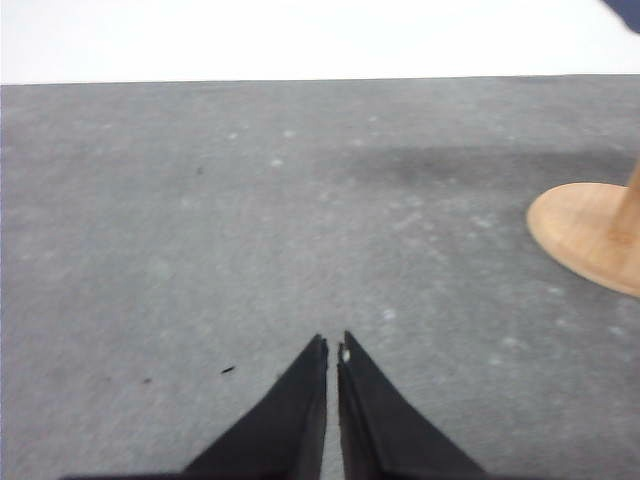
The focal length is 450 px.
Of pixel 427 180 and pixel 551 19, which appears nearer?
pixel 427 180

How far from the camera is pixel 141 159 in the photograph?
18.54 inches

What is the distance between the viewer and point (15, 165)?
452 millimetres

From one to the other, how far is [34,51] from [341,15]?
1.384 feet

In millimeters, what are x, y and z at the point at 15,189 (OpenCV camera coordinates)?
(-289, -45, 415)

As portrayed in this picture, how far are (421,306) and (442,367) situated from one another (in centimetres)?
5.1

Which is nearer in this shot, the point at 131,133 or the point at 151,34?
the point at 131,133

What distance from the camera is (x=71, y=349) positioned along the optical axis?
0.27 metres

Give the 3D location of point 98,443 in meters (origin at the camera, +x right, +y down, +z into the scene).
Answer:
(-0.116, 0.101, 0.227)

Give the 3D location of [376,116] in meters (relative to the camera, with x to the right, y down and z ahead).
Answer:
(0.056, -0.158, 0.584)

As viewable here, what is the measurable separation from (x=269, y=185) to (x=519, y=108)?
0.38 meters

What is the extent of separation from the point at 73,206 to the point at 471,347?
344mm

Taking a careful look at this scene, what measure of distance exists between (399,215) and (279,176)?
0.13 m

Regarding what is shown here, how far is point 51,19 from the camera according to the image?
596 millimetres

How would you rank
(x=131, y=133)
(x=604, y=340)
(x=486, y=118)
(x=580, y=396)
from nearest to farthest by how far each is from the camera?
1. (x=580, y=396)
2. (x=604, y=340)
3. (x=131, y=133)
4. (x=486, y=118)

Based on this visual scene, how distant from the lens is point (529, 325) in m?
0.30

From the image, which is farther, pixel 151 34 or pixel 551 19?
pixel 551 19

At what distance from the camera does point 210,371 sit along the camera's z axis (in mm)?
263

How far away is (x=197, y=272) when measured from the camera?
332 mm

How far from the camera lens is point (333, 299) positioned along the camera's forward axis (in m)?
0.32

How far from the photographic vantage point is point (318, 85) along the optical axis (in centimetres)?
67.4

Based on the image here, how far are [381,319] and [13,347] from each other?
0.739 ft

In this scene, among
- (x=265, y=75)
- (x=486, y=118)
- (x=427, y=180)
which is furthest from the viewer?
(x=265, y=75)
